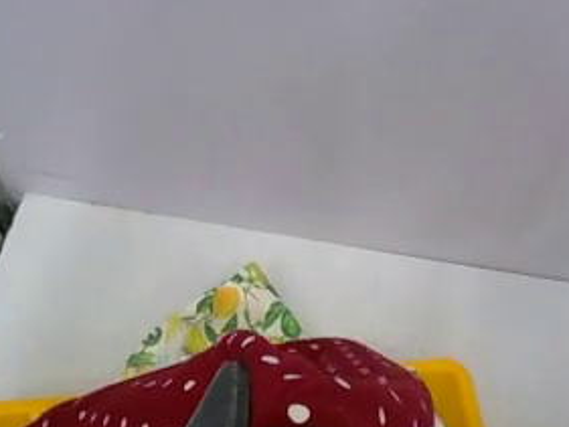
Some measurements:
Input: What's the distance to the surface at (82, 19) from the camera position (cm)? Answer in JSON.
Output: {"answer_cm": 53.4}
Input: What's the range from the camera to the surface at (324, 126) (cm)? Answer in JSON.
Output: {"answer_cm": 58.1}
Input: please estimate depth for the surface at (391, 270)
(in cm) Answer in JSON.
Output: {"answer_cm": 69.7}
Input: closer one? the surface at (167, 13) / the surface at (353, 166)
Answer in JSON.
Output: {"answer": "surface at (167, 13)"}
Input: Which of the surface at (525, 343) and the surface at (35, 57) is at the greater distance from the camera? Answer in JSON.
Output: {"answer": "surface at (525, 343)"}
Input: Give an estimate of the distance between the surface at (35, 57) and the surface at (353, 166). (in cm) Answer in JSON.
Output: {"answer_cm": 24.8}
